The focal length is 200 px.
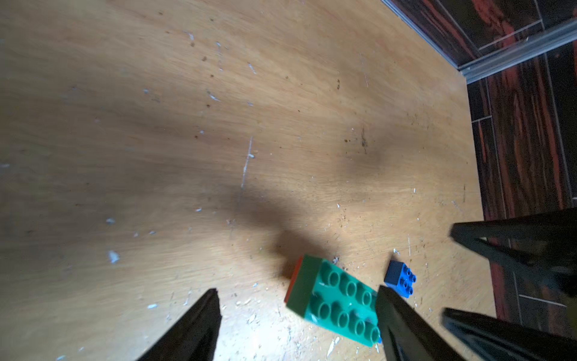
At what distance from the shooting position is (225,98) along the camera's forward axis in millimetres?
176

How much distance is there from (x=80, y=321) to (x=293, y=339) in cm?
15.6

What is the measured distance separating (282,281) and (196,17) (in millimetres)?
229

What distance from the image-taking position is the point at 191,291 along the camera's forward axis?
14.8cm

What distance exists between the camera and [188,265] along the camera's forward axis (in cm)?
14.8

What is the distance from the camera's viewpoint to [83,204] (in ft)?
0.396

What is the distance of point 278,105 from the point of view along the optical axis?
0.207 m

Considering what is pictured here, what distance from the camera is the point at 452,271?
0.406 meters

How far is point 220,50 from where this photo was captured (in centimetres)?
17.8

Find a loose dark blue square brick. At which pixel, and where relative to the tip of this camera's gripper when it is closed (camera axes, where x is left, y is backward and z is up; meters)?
(401,280), offset (-0.140, -0.171, -0.070)

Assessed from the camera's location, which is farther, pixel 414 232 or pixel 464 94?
pixel 464 94

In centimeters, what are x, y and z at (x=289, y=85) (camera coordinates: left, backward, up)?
(0.5, -21.8, 9.8)

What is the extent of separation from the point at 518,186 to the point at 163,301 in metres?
0.780

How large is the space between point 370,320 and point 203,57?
0.795 ft

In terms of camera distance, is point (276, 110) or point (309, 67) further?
point (309, 67)

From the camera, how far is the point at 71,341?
113mm

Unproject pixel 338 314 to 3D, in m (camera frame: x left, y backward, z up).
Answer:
(-0.030, -0.140, -0.085)

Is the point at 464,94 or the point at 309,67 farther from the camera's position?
the point at 464,94
